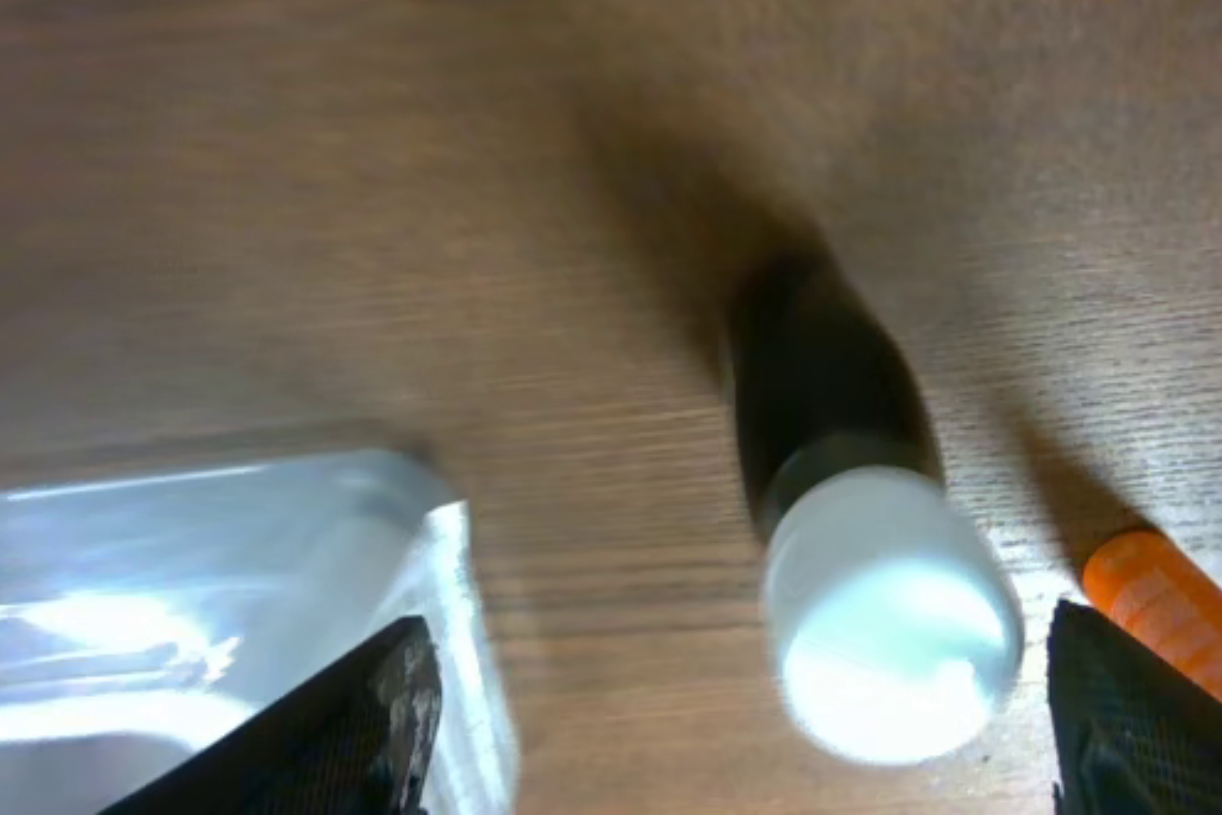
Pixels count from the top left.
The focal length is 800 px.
With x increasing to the right across the image, is the x-coordinate of the orange tube greater than that of the white cap at x=892, y=606?
A: yes
B: no
A

If the orange tube were moved to exactly where the white cap at x=892, y=606 is, would it look smaller in the photo?
A: no
B: yes
A

From the camera's viewpoint, should the white cap at x=892, y=606 be moved left or right to close the sideways gap to the orange tube?
A: right
B: left
A

